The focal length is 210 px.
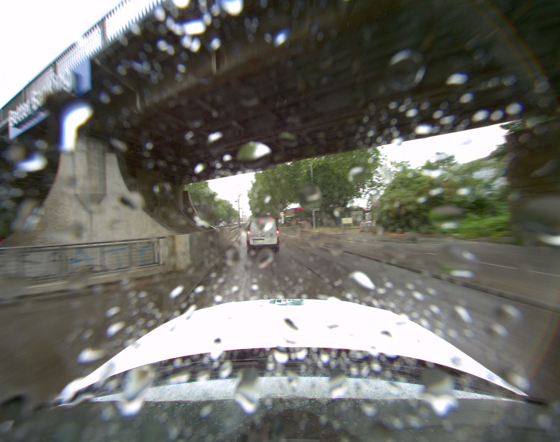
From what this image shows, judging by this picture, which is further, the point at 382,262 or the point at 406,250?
the point at 406,250

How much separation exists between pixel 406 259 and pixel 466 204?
492 inches

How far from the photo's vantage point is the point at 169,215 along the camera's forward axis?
12.4 meters

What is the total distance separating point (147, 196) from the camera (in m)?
12.0

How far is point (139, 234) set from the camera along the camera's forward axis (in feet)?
26.7

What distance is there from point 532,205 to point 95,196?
16778mm

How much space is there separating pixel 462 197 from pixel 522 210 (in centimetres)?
737

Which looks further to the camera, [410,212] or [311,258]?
[410,212]

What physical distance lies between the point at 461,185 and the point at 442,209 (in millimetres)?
4119

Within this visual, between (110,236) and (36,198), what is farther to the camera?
(36,198)

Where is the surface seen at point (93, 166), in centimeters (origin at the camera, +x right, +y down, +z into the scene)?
(-699, -194, 767)

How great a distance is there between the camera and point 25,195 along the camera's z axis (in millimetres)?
20681

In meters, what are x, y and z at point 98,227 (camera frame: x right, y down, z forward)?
(-7.01, 0.30, 7.92)

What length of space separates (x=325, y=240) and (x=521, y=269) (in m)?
11.9

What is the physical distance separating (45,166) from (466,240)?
24894 mm

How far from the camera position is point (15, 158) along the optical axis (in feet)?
39.6

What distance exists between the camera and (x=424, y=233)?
50.9ft

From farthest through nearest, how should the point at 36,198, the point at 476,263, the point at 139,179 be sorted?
the point at 36,198
the point at 139,179
the point at 476,263

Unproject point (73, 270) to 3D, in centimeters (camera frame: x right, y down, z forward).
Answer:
(-473, 111, 470)

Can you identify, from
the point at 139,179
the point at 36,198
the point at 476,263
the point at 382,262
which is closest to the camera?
the point at 476,263

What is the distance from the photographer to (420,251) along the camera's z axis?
8764mm

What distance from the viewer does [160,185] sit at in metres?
12.4

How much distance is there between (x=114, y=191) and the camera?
26.3 ft
